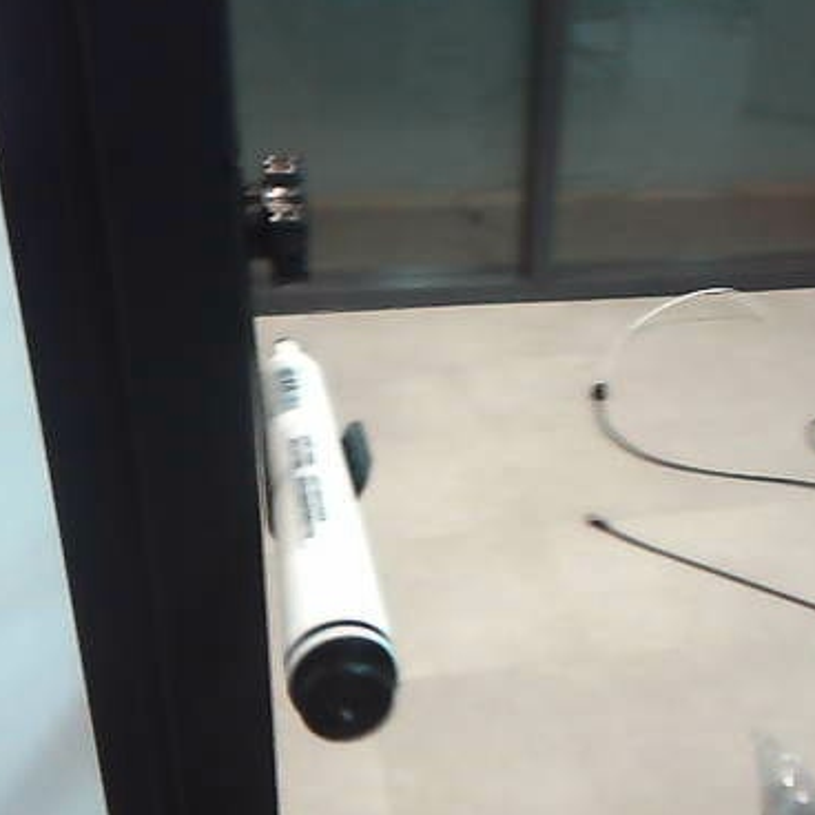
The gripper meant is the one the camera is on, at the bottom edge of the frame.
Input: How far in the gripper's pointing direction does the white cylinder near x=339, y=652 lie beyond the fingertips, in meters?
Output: 0.04 m
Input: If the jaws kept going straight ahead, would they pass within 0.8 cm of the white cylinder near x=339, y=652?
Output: no
